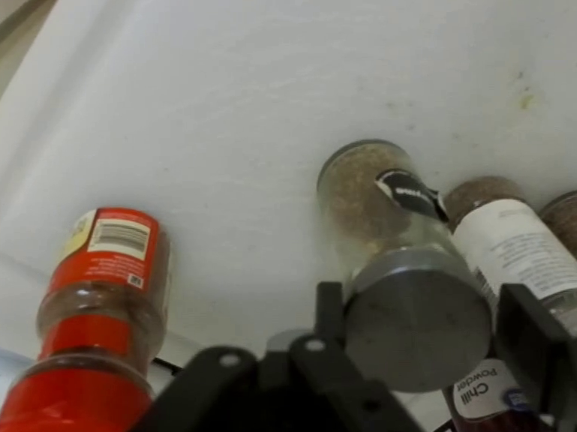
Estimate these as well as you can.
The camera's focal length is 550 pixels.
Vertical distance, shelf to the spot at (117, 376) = 90 millimeters
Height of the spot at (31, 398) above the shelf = 101 millimeters
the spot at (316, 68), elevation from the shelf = 0 millimeters
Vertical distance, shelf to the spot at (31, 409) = 105 millimeters
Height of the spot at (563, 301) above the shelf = 83 millimeters
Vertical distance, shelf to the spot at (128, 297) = 55 millimeters
